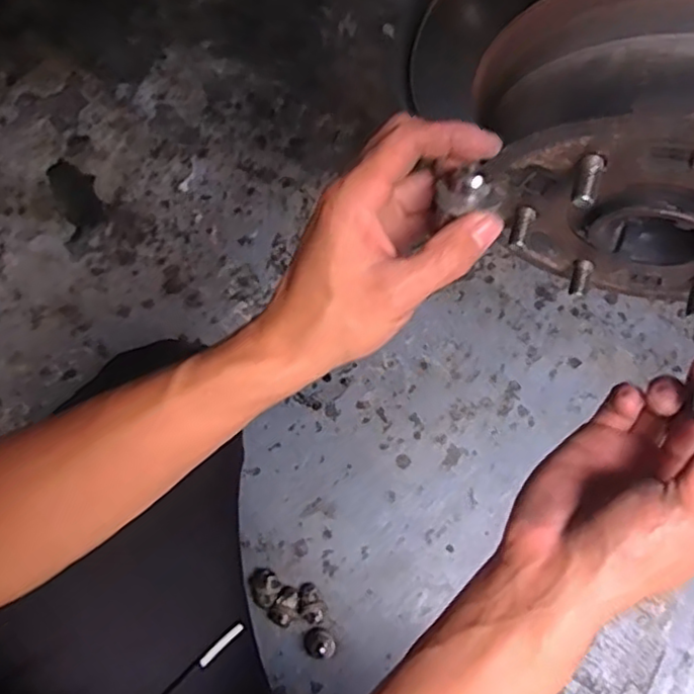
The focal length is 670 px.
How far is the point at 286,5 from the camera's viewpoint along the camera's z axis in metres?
0.88

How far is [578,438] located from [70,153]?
0.72 m

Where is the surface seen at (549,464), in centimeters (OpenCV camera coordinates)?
(9.8, 5.7, 32.3)

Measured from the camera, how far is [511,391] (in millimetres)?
753

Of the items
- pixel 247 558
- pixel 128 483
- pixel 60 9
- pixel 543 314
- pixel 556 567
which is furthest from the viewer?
pixel 60 9

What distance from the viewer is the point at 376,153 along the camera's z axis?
285mm

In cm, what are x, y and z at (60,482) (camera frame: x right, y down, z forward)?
(-13.2, 6.2, 30.7)

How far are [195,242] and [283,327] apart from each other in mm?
530

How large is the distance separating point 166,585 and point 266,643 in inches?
11.52

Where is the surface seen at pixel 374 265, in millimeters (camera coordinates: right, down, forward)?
(12, -34, 281)

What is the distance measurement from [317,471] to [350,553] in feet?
0.31

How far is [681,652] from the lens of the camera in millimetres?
684

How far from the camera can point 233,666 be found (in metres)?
0.42

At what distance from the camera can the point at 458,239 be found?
0.28 meters

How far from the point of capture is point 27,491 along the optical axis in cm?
30.4

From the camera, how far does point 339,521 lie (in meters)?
0.71

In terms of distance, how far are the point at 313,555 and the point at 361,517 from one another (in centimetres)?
6.5

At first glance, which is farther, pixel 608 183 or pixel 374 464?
pixel 374 464

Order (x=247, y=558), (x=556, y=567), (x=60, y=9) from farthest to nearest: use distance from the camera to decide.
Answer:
(x=60, y=9) > (x=247, y=558) > (x=556, y=567)

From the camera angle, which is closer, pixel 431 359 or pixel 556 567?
pixel 556 567

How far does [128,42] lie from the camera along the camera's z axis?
850 mm

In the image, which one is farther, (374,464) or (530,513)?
(374,464)

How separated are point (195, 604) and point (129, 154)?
0.58 meters
